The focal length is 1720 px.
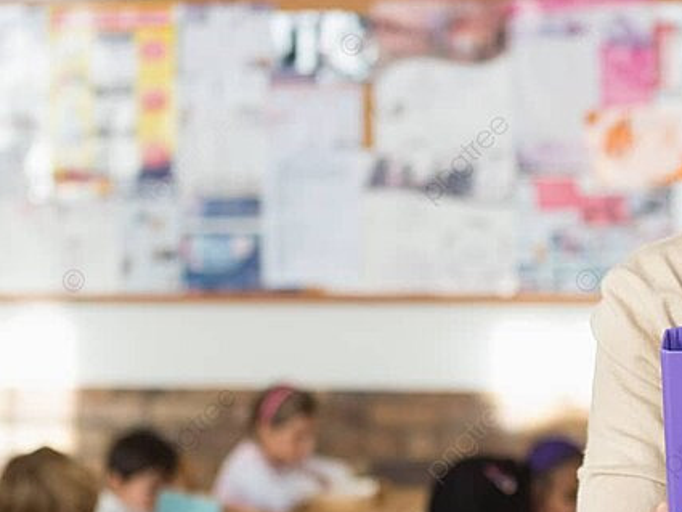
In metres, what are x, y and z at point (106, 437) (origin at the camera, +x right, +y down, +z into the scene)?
(-0.75, 0.59, 5.63)

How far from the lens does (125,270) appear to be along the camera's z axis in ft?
18.5

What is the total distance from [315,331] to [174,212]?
594mm

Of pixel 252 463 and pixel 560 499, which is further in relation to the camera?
pixel 252 463

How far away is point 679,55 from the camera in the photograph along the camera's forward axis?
522 cm

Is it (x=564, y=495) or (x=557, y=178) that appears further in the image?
(x=557, y=178)

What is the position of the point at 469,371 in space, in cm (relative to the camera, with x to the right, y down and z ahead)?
(40, 36, 537)

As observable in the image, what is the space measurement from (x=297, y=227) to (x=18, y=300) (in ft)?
3.16

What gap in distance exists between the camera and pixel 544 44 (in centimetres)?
531

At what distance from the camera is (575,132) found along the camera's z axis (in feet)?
17.3

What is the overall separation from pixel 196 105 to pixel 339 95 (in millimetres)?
465

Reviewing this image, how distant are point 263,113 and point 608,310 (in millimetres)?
4316

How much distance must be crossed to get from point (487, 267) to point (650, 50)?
2.74ft

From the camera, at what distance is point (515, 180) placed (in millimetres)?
5320

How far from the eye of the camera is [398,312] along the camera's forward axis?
17.8ft

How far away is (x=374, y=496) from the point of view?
5.11 metres

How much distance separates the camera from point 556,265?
17.4 ft

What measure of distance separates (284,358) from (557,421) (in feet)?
2.94

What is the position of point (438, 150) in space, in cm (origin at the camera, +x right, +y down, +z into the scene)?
(30, -33, 538)

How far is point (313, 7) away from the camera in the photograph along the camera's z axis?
18.0 feet

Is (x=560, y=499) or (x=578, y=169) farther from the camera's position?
(x=578, y=169)
